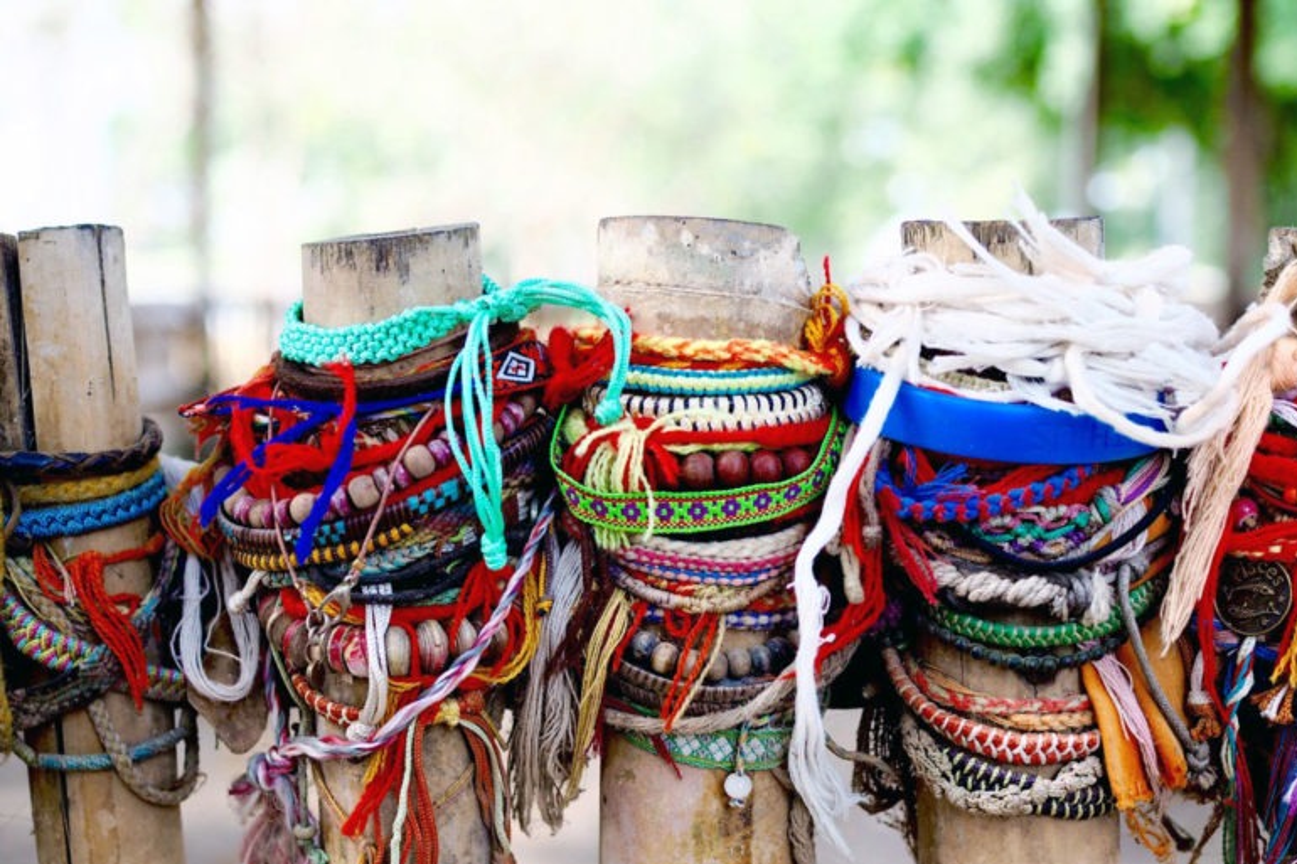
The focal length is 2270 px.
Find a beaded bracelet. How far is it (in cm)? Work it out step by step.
Position in the image: (701, 504)
Edge pixels: (573, 514), (826, 484)
Apparent size = √((826 − 573)² + (514 − 484)²) = 255 px
Real size ≈ 6.5 cm
Distance from the camera = focal length × real size / apparent size = 2270 × 6.5 / 255 = 57.9 cm
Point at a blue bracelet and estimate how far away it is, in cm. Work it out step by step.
Position in the image: (989, 426)
Edge pixels: (844, 400), (1154, 450)
Apparent size = √((1154 − 844)² + (450 − 400)²) = 314 px
Real size ≈ 8.1 cm
Distance from the camera = focal length × real size / apparent size = 2270 × 8.1 / 314 = 58.6 cm
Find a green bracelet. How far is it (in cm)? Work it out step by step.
Position in the image: (1046, 630)
Edge pixels: (932, 620), (1159, 598)
Apparent size = √((1159 − 932)² + (620 − 598)²) = 228 px
Real size ≈ 6.0 cm
Distance from the camera = focal length × real size / apparent size = 2270 × 6.0 / 228 = 59.7 cm
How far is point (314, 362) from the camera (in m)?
0.588
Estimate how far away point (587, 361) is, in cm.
59.2
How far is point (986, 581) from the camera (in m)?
0.588
